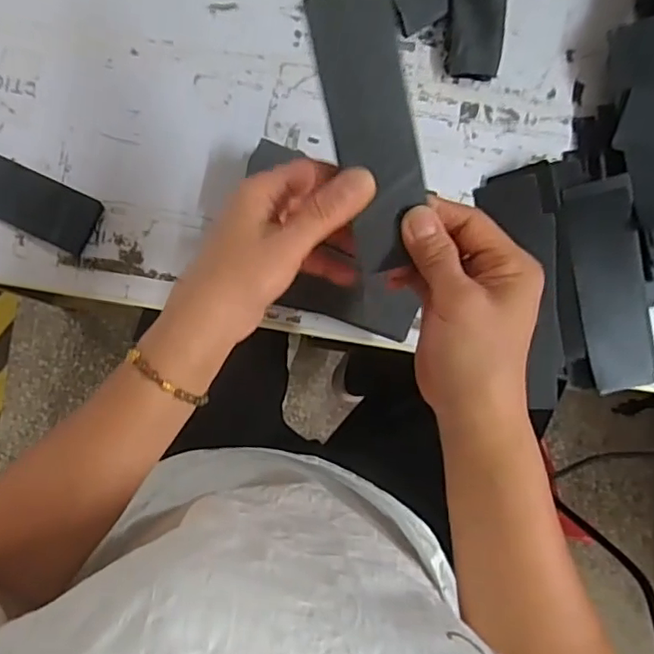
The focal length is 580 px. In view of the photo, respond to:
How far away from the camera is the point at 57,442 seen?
323mm

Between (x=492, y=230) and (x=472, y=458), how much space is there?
0.128 m

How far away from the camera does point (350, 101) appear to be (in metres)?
0.341

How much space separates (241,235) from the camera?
0.320 metres

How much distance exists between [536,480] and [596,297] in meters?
0.204

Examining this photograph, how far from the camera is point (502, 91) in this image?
20.00 inches

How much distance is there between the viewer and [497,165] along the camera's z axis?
50.3 cm

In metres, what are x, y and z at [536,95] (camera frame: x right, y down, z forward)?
(0.156, -0.176, 0.511)

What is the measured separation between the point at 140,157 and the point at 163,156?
0.72 inches

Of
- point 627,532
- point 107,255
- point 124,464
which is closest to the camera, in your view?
point 124,464

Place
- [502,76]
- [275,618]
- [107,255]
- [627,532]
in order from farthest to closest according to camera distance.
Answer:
[627,532] → [502,76] → [107,255] → [275,618]

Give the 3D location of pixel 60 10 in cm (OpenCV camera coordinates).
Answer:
(-21.9, -25.4, 47.0)

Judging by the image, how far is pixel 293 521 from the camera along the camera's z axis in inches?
12.78

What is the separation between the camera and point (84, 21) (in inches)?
18.52

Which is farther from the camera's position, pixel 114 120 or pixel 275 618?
pixel 114 120

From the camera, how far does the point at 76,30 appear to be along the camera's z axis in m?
0.469

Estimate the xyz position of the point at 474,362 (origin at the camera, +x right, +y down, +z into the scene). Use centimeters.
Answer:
(7.5, 2.1, 33.0)

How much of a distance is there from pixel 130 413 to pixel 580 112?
0.416 metres

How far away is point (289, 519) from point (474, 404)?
0.120 meters

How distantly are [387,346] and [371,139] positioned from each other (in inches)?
7.18

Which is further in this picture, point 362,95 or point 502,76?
point 502,76

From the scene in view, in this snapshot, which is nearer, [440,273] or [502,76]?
[440,273]

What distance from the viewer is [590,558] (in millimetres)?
1291
